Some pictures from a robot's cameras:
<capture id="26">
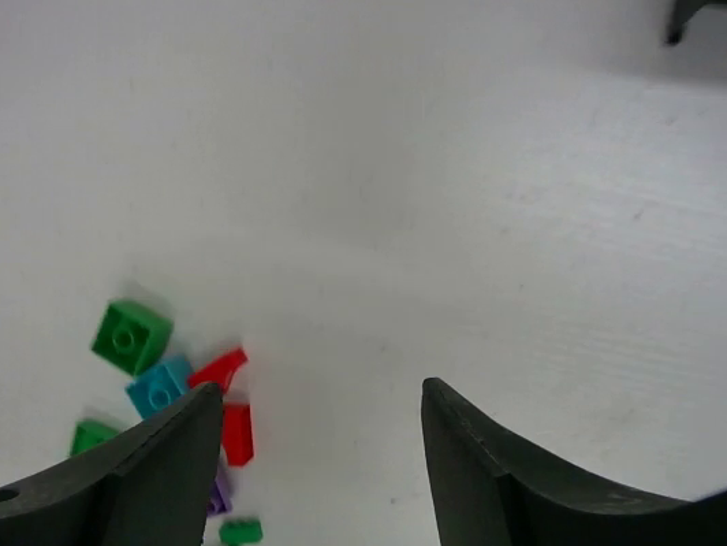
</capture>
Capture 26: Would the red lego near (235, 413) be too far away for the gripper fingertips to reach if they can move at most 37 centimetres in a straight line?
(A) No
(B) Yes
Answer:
A
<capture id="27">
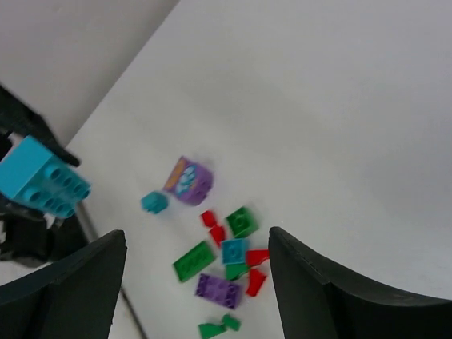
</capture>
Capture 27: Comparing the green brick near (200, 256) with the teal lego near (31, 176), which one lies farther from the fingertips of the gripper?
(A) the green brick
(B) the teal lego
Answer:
A
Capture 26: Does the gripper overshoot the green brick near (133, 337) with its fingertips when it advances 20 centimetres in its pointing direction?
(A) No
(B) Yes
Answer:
B
